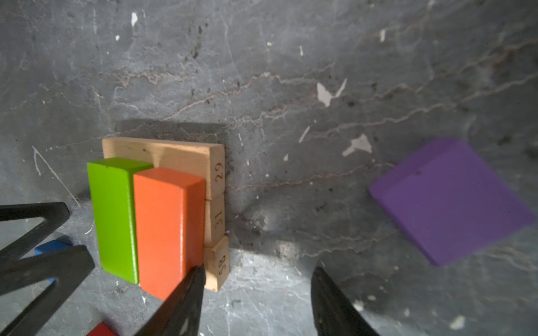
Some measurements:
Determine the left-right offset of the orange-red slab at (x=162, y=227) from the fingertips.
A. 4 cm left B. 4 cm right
A. 4 cm left
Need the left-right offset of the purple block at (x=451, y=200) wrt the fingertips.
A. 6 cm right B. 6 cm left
A. 6 cm right
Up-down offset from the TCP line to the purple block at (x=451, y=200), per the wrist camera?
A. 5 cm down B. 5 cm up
B. 5 cm up
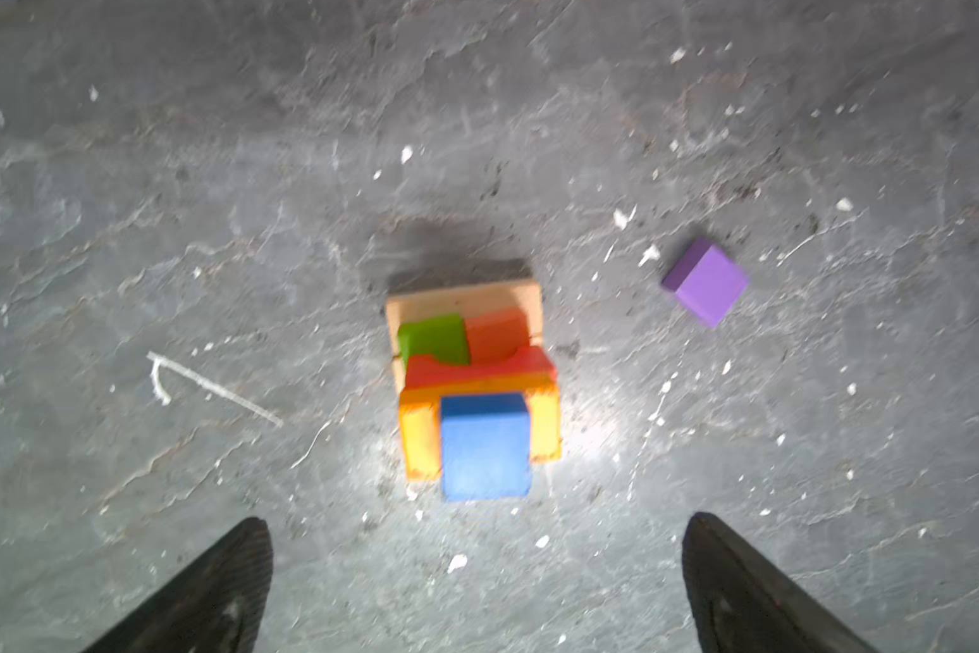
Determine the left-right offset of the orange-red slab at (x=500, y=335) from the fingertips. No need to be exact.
1 cm right
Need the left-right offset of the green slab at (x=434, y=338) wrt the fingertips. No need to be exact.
2 cm left
